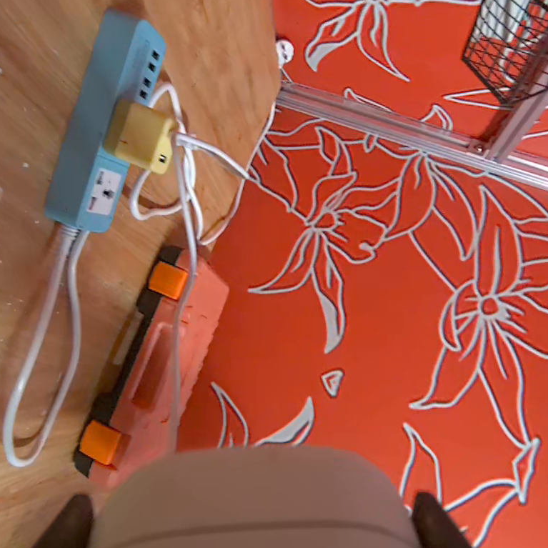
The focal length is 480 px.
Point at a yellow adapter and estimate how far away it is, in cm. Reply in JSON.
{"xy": [139, 130], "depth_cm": 35.6}
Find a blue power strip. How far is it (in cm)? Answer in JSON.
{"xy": [130, 47], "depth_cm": 36.1}
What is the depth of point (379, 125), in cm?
89.6
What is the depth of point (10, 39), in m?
0.29
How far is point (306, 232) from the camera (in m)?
0.88
